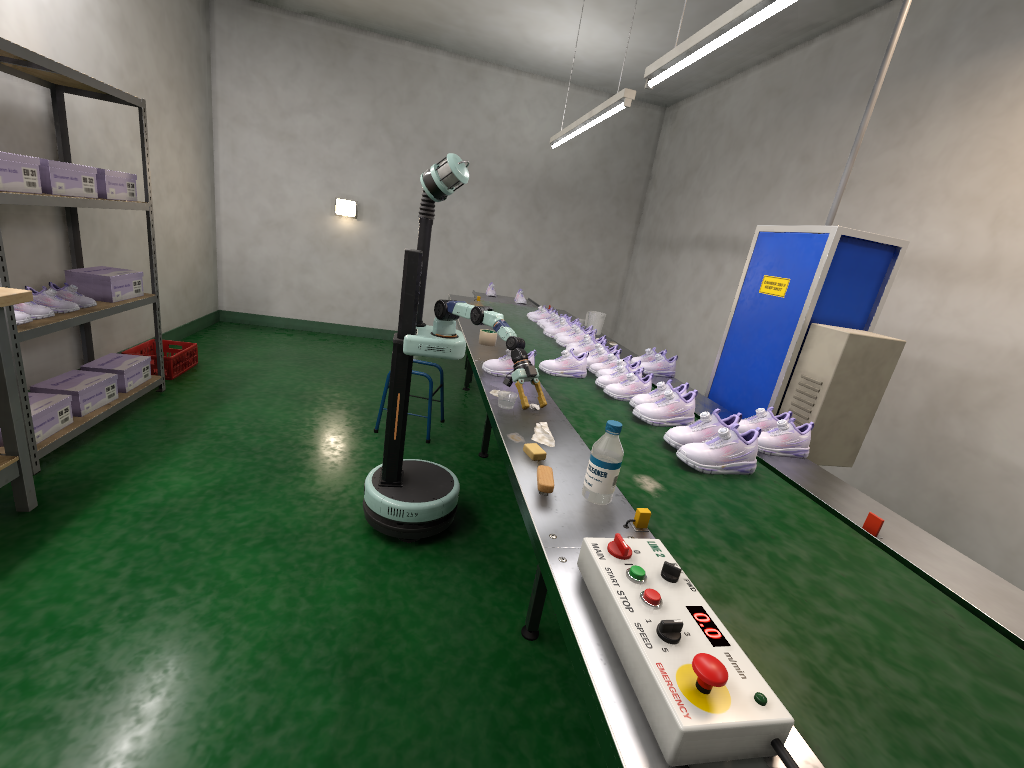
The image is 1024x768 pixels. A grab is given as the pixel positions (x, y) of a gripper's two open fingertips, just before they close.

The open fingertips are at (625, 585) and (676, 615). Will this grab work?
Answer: Yes

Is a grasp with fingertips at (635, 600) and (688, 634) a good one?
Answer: No

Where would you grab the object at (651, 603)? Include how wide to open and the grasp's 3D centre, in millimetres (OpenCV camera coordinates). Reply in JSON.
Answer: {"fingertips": [[632, 592], [669, 609]], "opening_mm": 55, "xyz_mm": [203, 317, 669]}

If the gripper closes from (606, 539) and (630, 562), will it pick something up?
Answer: Yes

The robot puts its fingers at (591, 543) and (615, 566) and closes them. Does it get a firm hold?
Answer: No

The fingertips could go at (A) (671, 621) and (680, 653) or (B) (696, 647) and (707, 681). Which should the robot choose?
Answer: A

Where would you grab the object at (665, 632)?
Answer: [[654, 620], [673, 648]]

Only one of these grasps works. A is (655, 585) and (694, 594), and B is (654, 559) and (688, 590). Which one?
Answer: B

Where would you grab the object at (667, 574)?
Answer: [[651, 571], [687, 578]]

